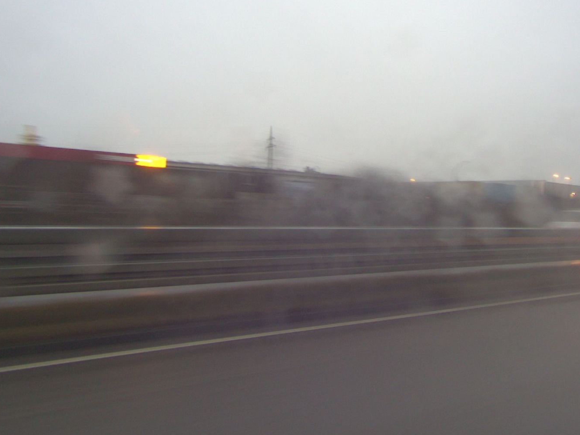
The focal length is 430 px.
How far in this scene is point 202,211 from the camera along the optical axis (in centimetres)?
2246

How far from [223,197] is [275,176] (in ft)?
14.5

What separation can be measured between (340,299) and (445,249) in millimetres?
2687

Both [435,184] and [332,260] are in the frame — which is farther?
[435,184]

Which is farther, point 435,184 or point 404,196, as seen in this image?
point 435,184

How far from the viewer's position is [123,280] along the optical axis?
17.8 feet

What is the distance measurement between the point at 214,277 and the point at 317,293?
74.2 inches

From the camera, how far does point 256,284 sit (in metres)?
7.36

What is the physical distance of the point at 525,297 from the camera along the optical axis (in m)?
7.55

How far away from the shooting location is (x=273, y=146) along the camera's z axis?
2527 cm

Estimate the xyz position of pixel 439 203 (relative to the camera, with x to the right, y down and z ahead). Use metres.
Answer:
(9.88, -0.87, 27.56)

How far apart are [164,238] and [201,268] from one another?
2.04 ft

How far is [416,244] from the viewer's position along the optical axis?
8589 millimetres

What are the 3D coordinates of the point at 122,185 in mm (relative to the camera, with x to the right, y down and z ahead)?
(-7464, -1377, 19712)

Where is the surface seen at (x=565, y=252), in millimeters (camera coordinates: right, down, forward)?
(6527, 795, 9747)

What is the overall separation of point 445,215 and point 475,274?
1993 cm

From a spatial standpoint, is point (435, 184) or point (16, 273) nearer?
point (16, 273)

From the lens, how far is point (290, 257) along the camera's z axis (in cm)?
651

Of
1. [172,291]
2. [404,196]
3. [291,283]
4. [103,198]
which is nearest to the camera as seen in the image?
[172,291]

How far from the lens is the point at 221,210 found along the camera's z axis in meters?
23.7

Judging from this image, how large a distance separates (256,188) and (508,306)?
62.7ft

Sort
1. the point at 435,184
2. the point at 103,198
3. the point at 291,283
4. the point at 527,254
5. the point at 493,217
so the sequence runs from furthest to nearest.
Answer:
the point at 493,217
the point at 435,184
the point at 103,198
the point at 527,254
the point at 291,283

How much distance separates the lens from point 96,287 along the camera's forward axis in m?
5.31
